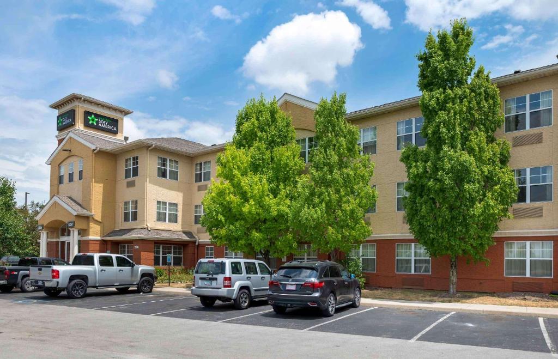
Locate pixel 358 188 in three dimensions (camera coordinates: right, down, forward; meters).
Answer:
(3.60, 0.39, 22.33)

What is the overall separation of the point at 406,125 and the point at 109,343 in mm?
17871

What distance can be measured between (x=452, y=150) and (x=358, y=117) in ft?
24.2

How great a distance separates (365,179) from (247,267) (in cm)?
773

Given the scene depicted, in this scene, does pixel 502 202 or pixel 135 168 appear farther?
pixel 135 168

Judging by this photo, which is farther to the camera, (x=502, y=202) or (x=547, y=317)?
(x=502, y=202)

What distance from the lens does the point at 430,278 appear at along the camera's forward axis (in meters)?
22.7

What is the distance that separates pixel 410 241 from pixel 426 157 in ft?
16.7

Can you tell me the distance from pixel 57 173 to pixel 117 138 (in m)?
5.96

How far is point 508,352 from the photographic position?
33.4 ft

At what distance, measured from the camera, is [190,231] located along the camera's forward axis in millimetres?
35500

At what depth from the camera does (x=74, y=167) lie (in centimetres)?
3662

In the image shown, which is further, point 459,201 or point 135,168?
point 135,168

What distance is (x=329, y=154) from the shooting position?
2241 centimetres

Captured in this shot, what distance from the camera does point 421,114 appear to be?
2333 centimetres

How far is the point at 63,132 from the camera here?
40094 millimetres

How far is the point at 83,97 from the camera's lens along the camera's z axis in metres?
39.0

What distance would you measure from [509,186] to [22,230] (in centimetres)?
3515

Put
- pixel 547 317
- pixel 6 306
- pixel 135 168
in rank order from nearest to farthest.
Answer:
pixel 547 317, pixel 6 306, pixel 135 168

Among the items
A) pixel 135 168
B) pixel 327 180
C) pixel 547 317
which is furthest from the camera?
pixel 135 168

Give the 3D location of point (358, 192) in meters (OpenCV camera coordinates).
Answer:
(3.58, 0.57, 22.38)

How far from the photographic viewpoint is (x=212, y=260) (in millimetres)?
17141

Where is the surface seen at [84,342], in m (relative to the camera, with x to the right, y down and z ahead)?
(-4.29, 3.60, 10.92)
